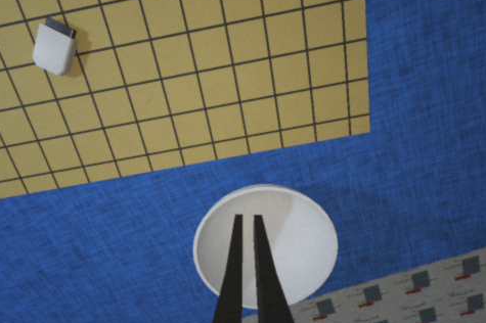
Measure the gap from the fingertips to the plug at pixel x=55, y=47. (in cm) Approx. 22.6 cm.
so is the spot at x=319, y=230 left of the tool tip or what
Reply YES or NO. NO.
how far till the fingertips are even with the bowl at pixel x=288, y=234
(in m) Approx. 0.085 m.
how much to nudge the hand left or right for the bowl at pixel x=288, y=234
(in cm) Right 4.8 cm.
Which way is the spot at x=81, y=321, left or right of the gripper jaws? Left.
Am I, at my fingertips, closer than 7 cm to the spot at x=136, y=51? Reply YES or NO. NO.
